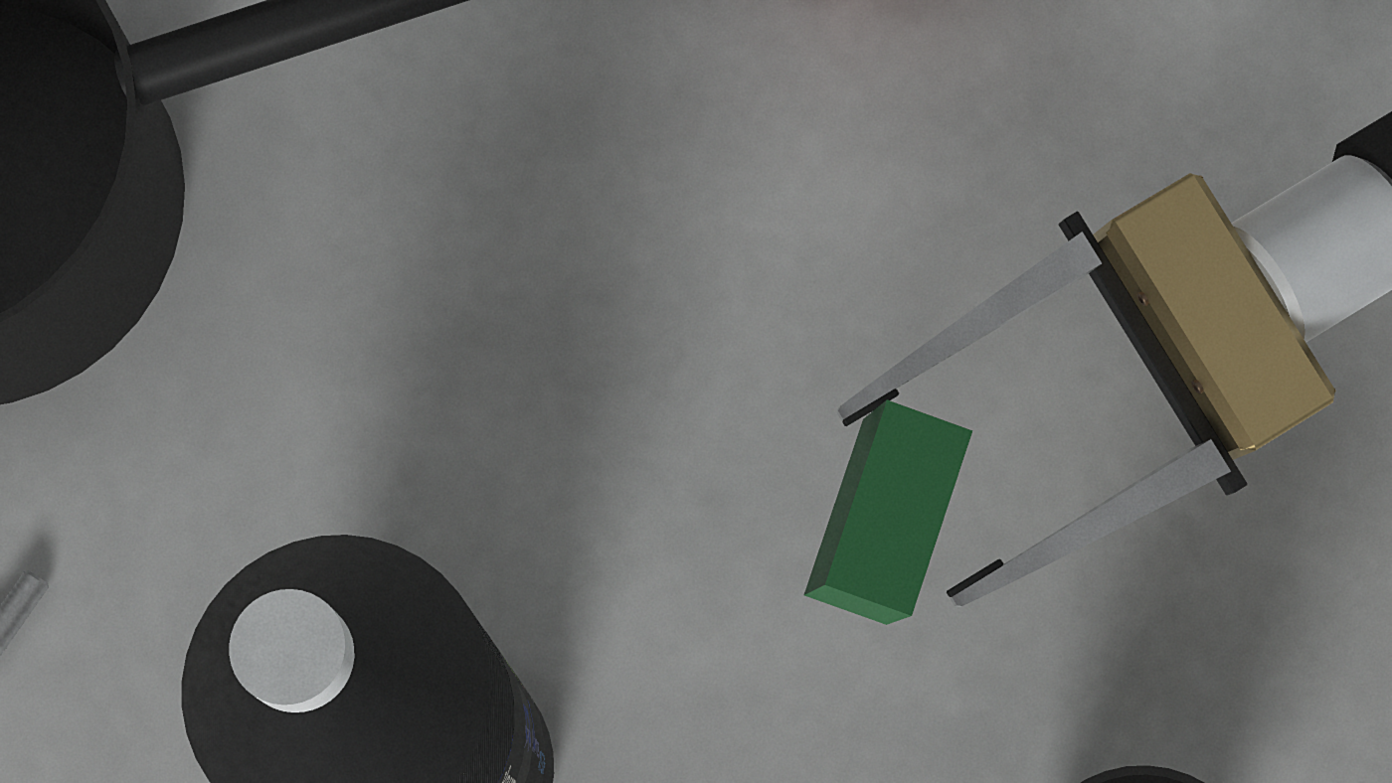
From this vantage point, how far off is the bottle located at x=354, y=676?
73.1 centimetres
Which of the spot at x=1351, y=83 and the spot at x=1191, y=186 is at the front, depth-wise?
The spot at x=1191, y=186
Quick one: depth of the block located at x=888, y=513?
88.6 centimetres
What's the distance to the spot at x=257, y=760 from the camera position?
75.7 centimetres
